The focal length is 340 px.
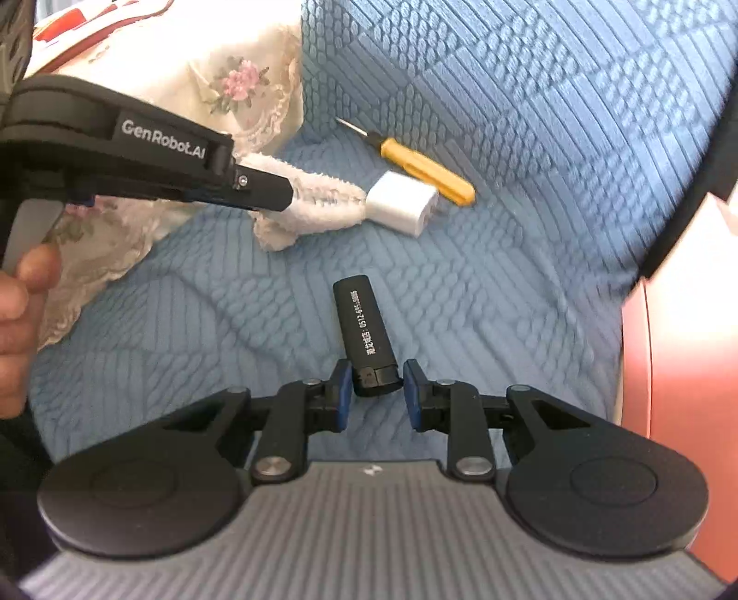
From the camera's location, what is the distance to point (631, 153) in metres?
0.156

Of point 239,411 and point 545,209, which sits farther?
point 545,209

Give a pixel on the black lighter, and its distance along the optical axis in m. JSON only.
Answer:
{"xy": [368, 334], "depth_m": 0.157}

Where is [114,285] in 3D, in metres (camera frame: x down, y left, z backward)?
(-0.003, 0.210, -0.214)

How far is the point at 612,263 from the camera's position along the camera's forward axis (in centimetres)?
20.4

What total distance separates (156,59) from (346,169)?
19.7 cm

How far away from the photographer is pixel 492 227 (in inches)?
10.09

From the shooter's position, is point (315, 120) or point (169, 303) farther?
point (315, 120)

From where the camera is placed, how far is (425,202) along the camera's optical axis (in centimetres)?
23.5

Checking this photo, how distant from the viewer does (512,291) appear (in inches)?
8.89

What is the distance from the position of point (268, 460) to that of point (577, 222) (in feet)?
0.785

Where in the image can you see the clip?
[318,205]

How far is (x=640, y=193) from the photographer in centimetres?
16.6

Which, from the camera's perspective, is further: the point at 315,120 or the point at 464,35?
the point at 315,120

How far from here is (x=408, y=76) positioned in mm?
217

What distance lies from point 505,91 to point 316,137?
179 mm

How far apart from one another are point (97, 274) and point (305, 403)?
22.7 cm

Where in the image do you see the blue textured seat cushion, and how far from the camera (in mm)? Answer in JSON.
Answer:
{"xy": [231, 322], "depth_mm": 211}

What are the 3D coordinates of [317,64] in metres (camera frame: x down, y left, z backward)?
(-0.194, 0.052, -0.248)

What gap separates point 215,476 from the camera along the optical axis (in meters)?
0.050
